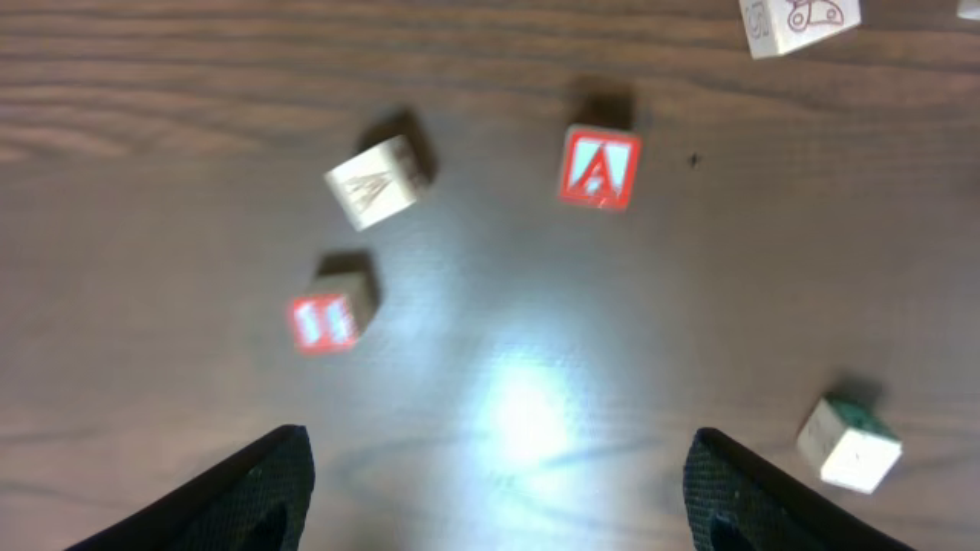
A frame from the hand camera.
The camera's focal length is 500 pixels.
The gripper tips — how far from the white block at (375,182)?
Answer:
Around 6.2 inches.
